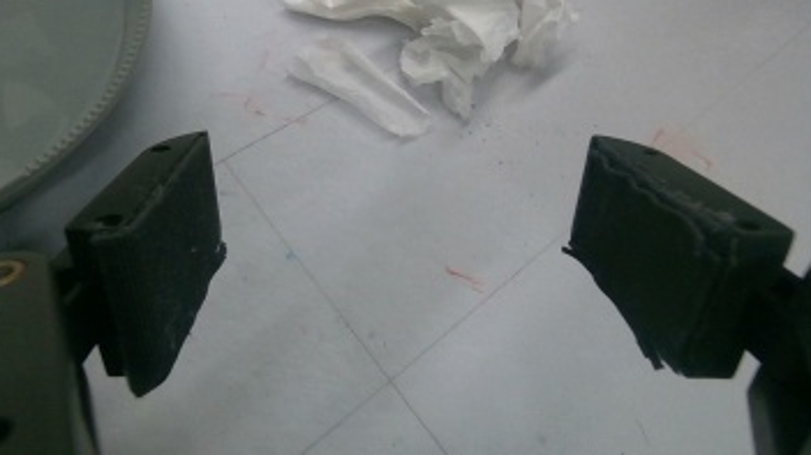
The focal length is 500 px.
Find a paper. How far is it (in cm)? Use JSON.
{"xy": [331, 68], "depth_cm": 19.0}
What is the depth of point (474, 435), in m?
0.138
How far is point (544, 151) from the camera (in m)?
0.186
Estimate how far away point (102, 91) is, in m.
0.174
